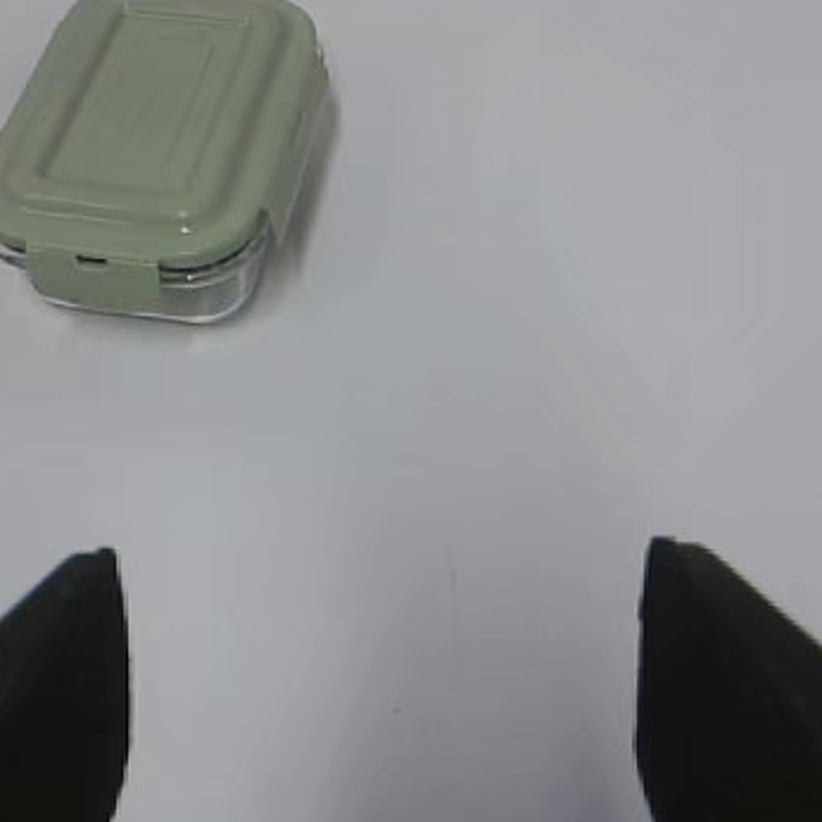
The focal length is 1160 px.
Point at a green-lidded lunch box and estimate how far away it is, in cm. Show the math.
Pixel: (146, 162)
Endpoints: (13, 112), (301, 184)
Size in pixels = √((301 − 13)² + (184 − 112)²) = 297 px
Real size ≈ 10.6 cm
Distance = focal length × real size ÷ size in pixels = 1160 × 10.6 ÷ 297 = 41.4 cm
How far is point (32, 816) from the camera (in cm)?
9.2
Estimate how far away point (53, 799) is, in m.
0.10
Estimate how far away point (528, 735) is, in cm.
34.7
